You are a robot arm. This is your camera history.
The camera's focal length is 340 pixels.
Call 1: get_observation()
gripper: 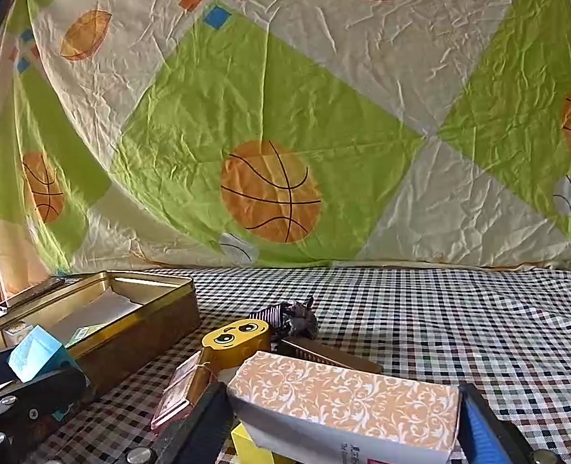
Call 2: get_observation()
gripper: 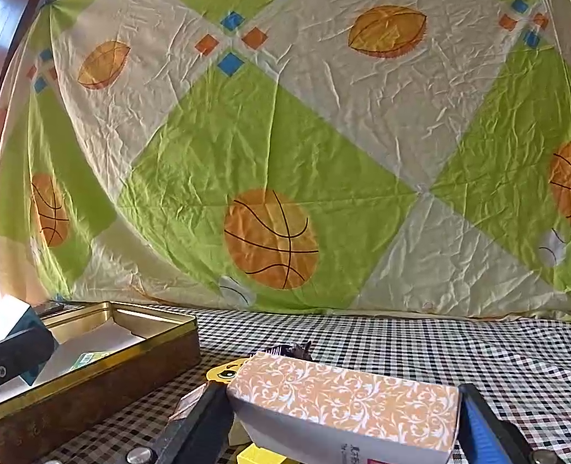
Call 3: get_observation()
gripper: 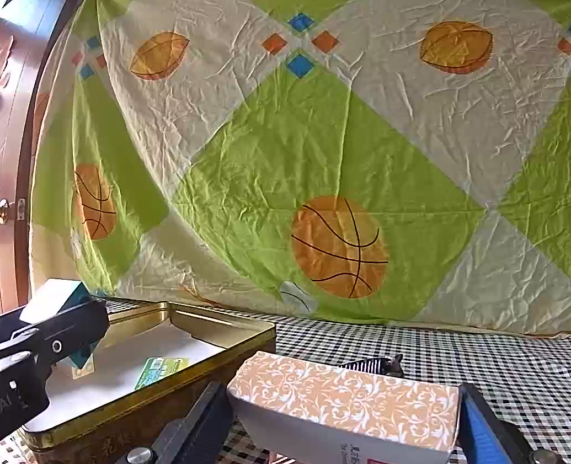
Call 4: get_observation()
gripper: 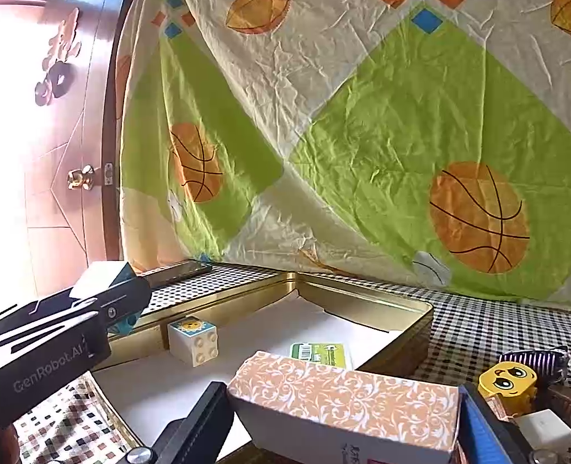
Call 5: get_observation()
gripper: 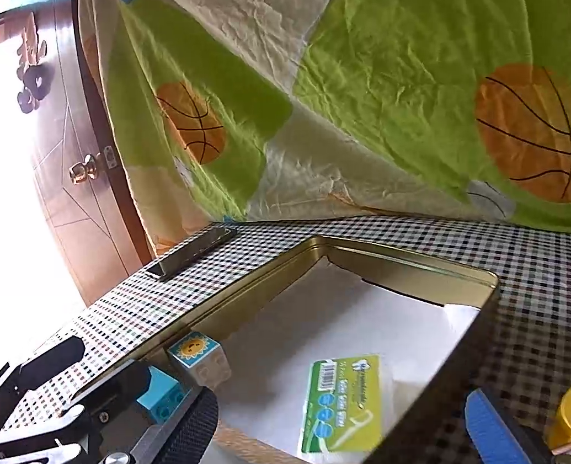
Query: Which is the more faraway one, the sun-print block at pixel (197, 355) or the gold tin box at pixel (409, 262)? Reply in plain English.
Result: Given the sun-print block at pixel (197, 355) and the gold tin box at pixel (409, 262), the farther one from the lens is the gold tin box.
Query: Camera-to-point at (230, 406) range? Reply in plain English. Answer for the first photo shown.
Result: The point at (230, 406) sits 10.6 centimetres from the camera.
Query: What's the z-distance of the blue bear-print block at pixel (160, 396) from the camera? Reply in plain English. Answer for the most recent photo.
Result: The estimated depth of the blue bear-print block at pixel (160, 396) from the camera is 19.9 centimetres.
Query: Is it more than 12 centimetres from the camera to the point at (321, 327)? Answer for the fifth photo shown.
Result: Yes.
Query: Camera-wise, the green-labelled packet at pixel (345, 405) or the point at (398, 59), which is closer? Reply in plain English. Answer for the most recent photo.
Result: When the green-labelled packet at pixel (345, 405) and the point at (398, 59) are compared by distance to the camera, the closer is the green-labelled packet at pixel (345, 405).
